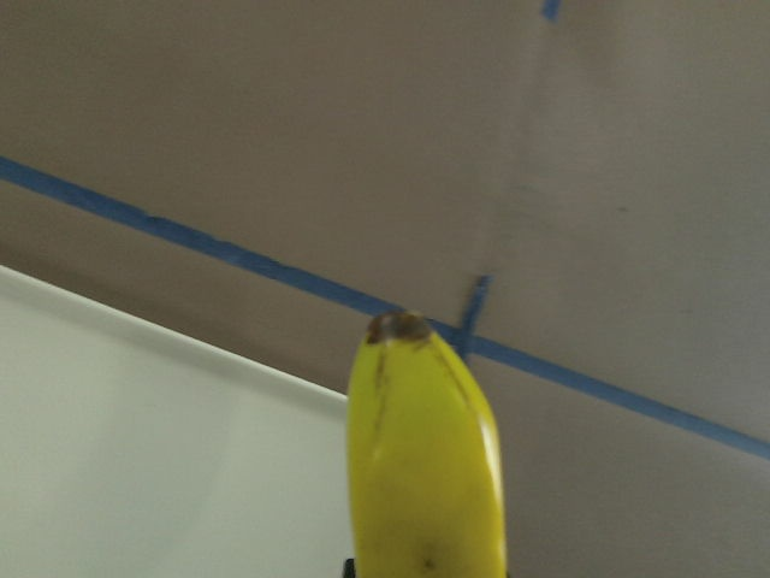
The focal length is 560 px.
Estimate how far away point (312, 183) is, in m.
0.289
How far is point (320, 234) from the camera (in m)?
0.287
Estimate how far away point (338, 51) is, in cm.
30.0
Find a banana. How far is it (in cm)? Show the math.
Position in the image: (424, 446)
Opposite edges: (348, 448), (498, 443)
Span in the image = √((498 - 348)² + (448 - 443)²) = 150 px
True span ≈ 3.7 cm
Depth = focal length × true span / span in the image = 560 × 3.7 / 150 = 13.8 cm
